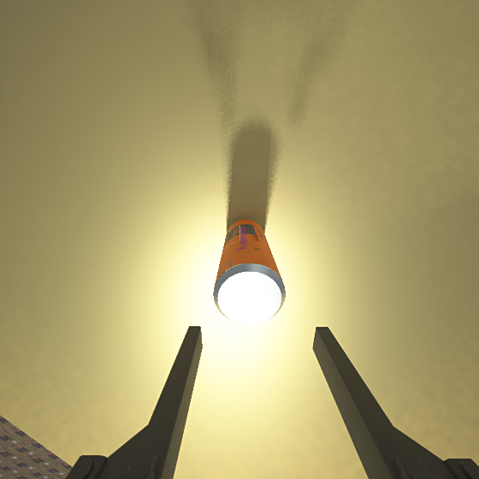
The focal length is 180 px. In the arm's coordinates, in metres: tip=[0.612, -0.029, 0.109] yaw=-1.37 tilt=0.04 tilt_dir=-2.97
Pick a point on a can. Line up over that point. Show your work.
Can: at (248, 276)
Spot straight below the gripper: (254, 300)
Gap right in the picture ≈ -0.004 m
Gap up in the picture ≈ 0.019 m
Picture right, in the arm's axes = (cos(yaw), sin(yaw)) = (cos(-1.37), sin(-1.37)) = (0.199, -0.980)
Picture up, in the arm's axes = (-sin(yaw), cos(yaw)) = (0.980, 0.199)
Move = gap right * picture right + gap up * picture up = -0.004 * (0.199, -0.980) + 0.019 * (0.980, 0.199) = (0.018, 0.008) m
Goal = tip + move = (0.612, -0.029) + (0.018, 0.008) = (0.630, -0.021) m
Length of the move = sqrt(0.018^2 + 0.008^2) = 0.01970 m
Lined up to begin with (within 0.02 m)? 0.01970 < 0.02, so yes
